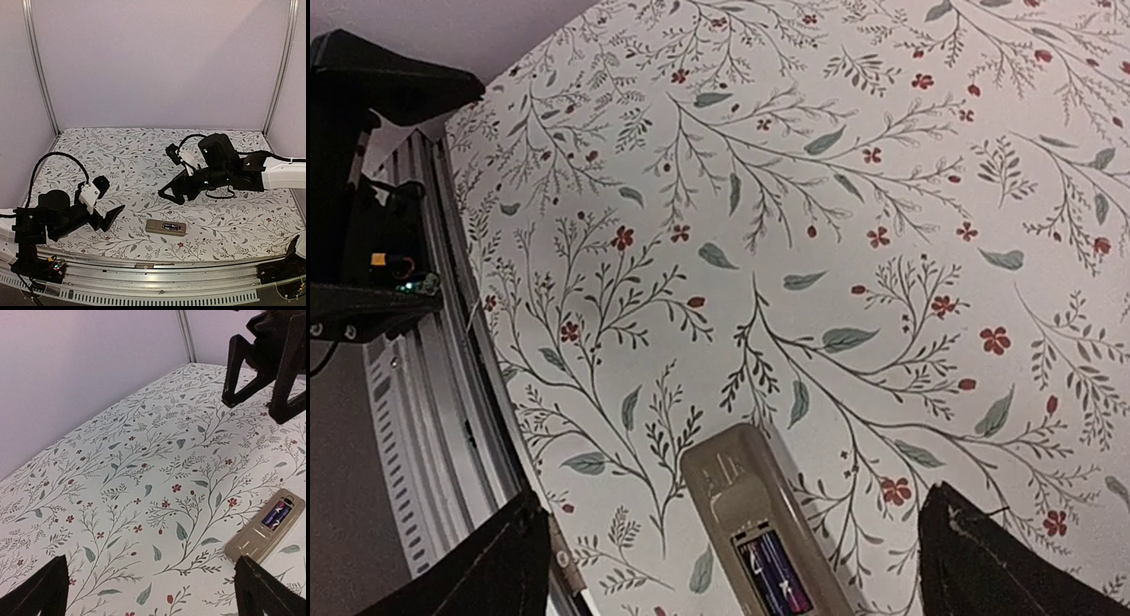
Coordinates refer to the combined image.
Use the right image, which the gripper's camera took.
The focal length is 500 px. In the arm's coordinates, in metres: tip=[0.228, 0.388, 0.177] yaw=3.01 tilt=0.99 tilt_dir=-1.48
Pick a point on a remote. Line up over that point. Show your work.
Remote: at (744, 492)
Where the gripper would land: (835, 512)
Error right in the picture ≈ -0.042 m
Error up in the picture ≈ 0.013 m
Picture right, in the arm's axes = (cos(yaw), sin(yaw)) = (cos(3.01), sin(3.01)) = (-0.991, 0.131)
Picture up, in the arm's axes = (-sin(yaw), cos(yaw)) = (-0.131, -0.991)
Move = error right × picture right + error up × picture up = -0.042 × (-0.991, 0.131) + 0.013 × (-0.131, -0.991) = (0.040, -0.018) m
New position = tip + move = (0.228, 0.388) + (0.040, -0.018) = (0.268, 0.370) m
Distance to move = √(0.040² + (-0.018)²) = 0.044 m
Lined up already (within 0.02 m)? 0.044 ≥ 0.02, so no
